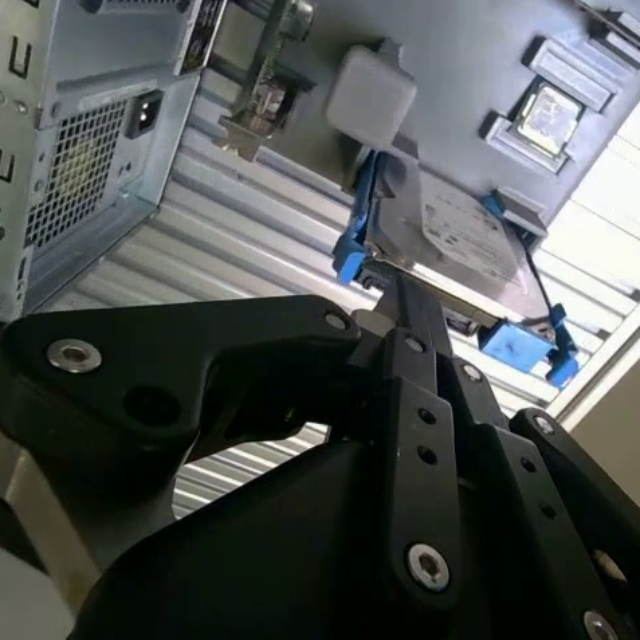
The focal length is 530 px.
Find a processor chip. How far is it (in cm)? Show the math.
Position in the image: (546, 121)
Opposite edges: (525, 105), (572, 134)
Apparent size = √((572 - 525)² + (134 - 105)²) = 55 px
True size ≈ 3.4 cm
Distance from the camera = focal length · true size / apparent size = 530 · 3.4 / 55 = 32.8 cm
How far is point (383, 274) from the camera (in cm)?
21.8
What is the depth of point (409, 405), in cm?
9.1
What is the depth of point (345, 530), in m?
0.071
